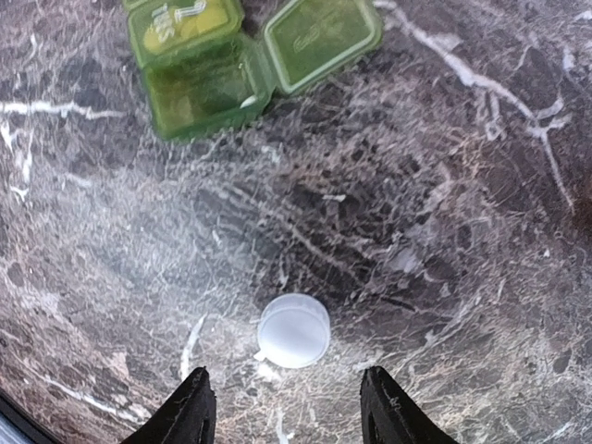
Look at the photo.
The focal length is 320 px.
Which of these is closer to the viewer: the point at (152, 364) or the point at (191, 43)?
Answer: The point at (191, 43).
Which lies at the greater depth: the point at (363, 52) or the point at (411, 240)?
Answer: The point at (411, 240).
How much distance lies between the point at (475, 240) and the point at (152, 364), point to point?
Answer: 16.4 cm.
